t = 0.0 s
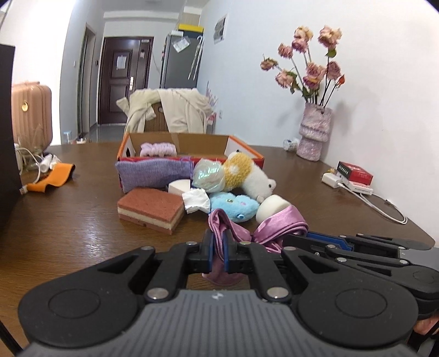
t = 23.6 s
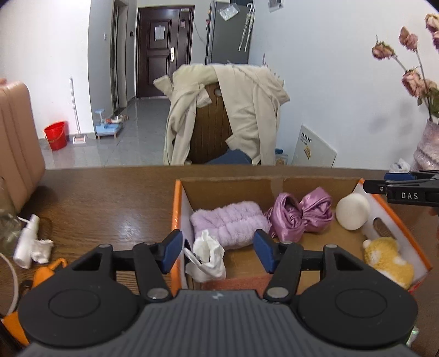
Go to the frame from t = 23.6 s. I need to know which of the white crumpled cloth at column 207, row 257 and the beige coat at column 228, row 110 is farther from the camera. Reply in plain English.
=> Of the white crumpled cloth at column 207, row 257 and the beige coat at column 228, row 110, the one with the larger depth is the beige coat.
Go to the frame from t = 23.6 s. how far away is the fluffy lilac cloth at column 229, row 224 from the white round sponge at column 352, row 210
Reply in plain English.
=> The white round sponge at column 352, row 210 and the fluffy lilac cloth at column 229, row 224 are 7.7 in apart.
